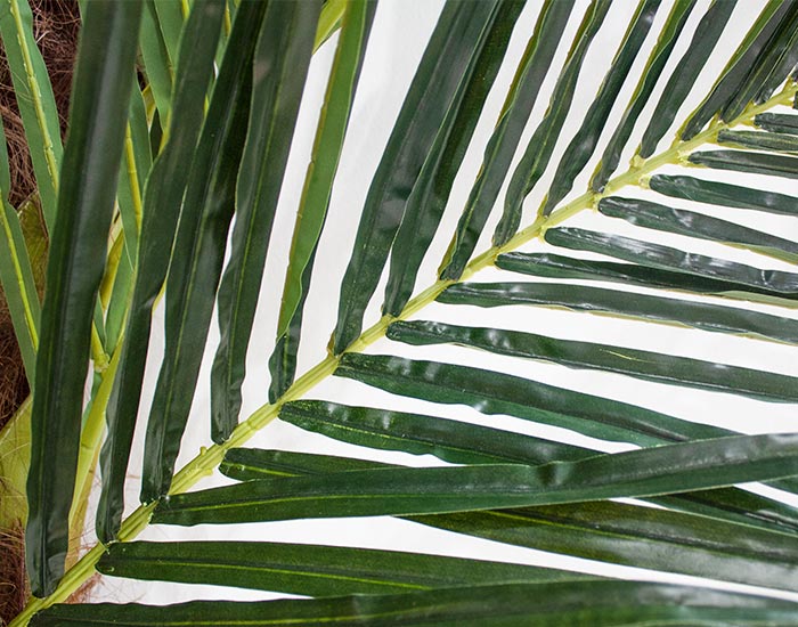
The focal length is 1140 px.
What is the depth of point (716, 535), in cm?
56.1
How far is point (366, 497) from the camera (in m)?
0.590
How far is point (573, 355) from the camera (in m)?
0.702
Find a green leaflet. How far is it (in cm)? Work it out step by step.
Location: (312, 569)
Edge pixels: (100, 562), (586, 576)
Apparent size = sqrt((586 - 100)^2 + (576 - 562)^2) = 486 px
True size ≈ 25.0 cm
Distance = focal length * true size / apparent size = 1140 * 25.0 / 486 = 58.6 cm
